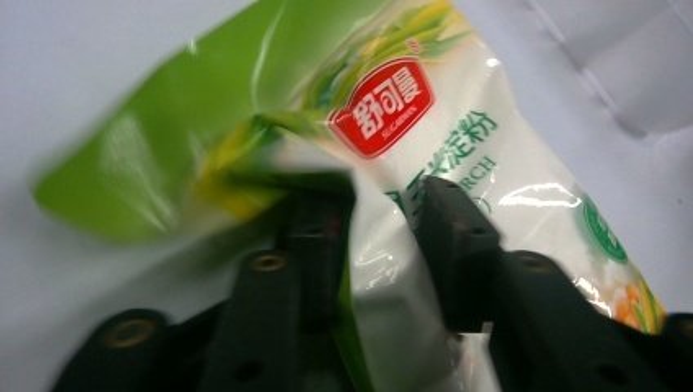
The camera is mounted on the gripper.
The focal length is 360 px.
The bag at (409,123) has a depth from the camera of 0.09 meters.
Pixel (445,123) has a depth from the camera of 0.10 meters.
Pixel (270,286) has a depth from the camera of 0.06 meters.
